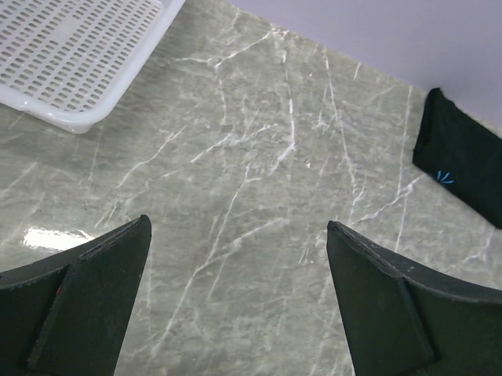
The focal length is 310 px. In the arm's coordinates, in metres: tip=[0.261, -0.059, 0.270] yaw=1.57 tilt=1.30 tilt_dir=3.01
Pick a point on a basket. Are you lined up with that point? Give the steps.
Basket: at (74, 54)
Going straight down, the gripper lands at: (159, 278)
Error right in the picture ≈ -0.150 m
Error up in the picture ≈ 0.286 m
Picture right, in the arm's axes = (cos(yaw), sin(yaw)) = (cos(1.57), sin(1.57)) = (0.001, 1.000)
Picture up, in the arm's axes = (-sin(yaw), cos(yaw)) = (-1.000, 0.001)
Move = error right * picture right + error up * picture up = -0.150 * (0.001, 1.000) + 0.286 * (-1.000, 0.001) = (-0.286, -0.150) m
Target = tip + move = (0.261, -0.059) + (-0.286, -0.150) = (-0.025, -0.209) m
Length of the move = sqrt((-0.286)^2 + (-0.150)^2) = 0.323 m
Lined up (within 0.02 m)? 0.323 >= 0.02, so no
